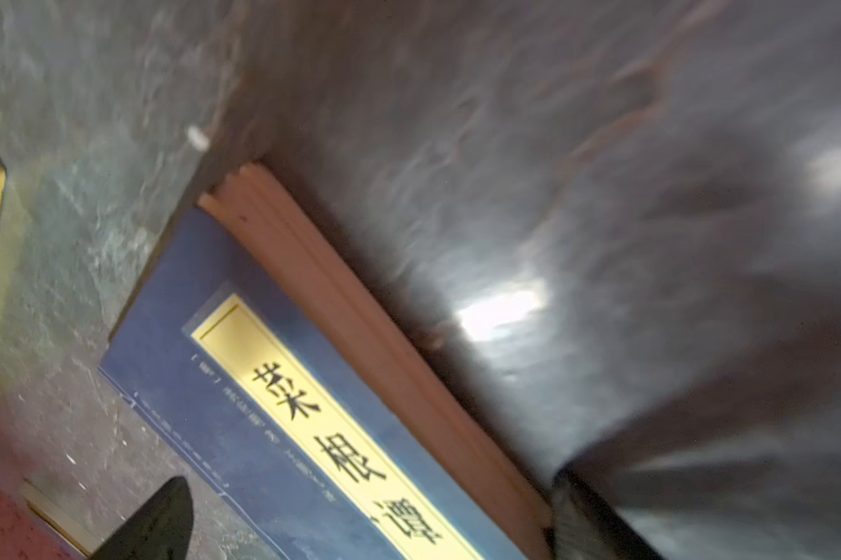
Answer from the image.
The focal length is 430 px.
For the fingertips to be even with the navy book seen at column 290, row 485, the arm must advance 2.0 cm.
Centering the tool tip on the navy book seen at column 290, row 485 calls for a sideways translation of 2.0 cm to the left.
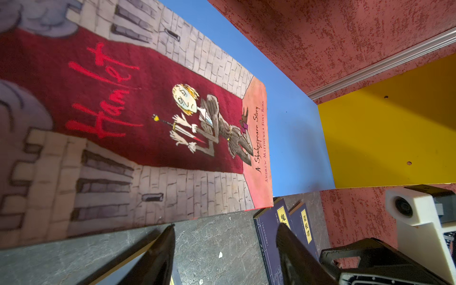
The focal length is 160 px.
For the fingertips to be even with the glossy red book seen at column 148, row 111, the arm must advance 3.2 cm.
Centering the tool tip on the glossy red book seen at column 148, row 111 calls for a sideways translation of 4.5 cm to the left.
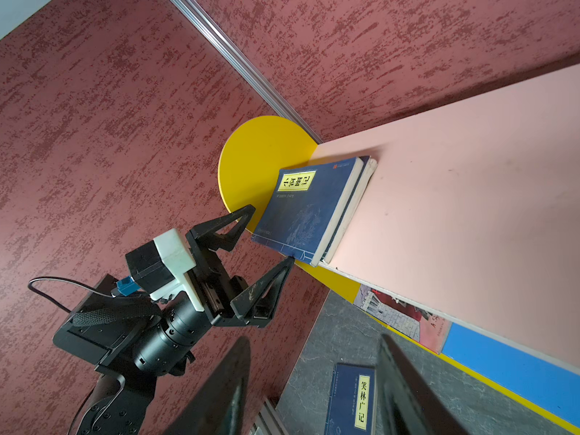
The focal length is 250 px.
For the fingertips to be even with the stacked navy books seen at column 305, row 207, the arm must advance 22.8 cm.
Centering the tool tip on the stacked navy books seen at column 305, row 207 calls for a sideways translation of 0.2 cm to the left.
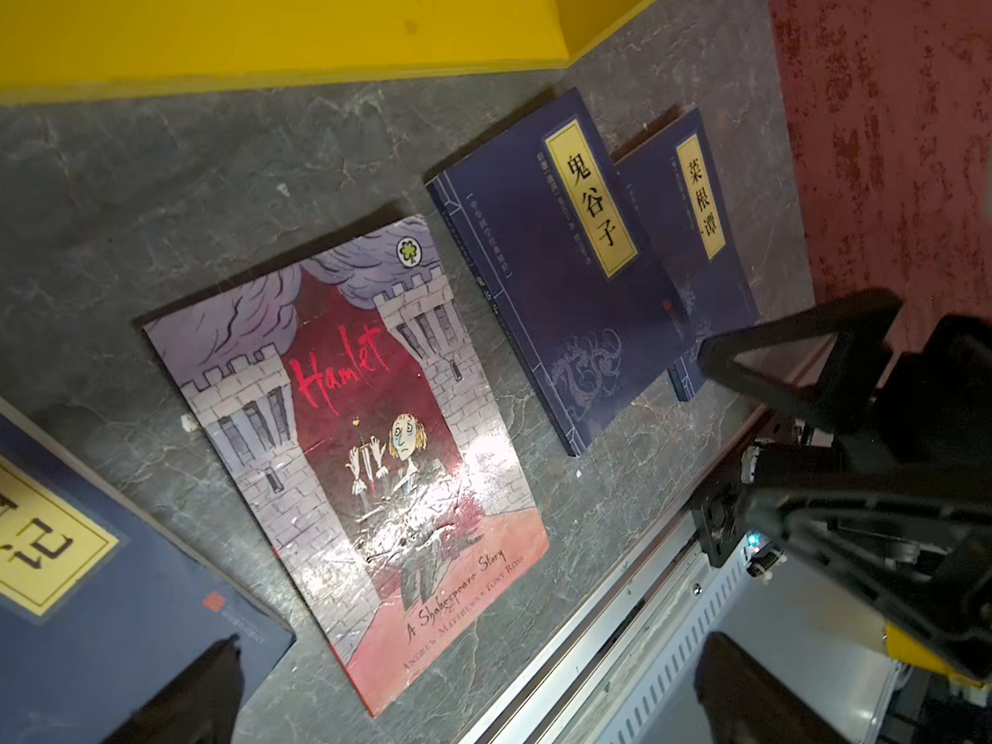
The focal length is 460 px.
For the fingertips to be even with the red book seen at column 344, row 447, the arm must advance 12.8 cm.
Centering the tool tip on the red book seen at column 344, row 447 calls for a sideways translation of 5.8 cm to the left.
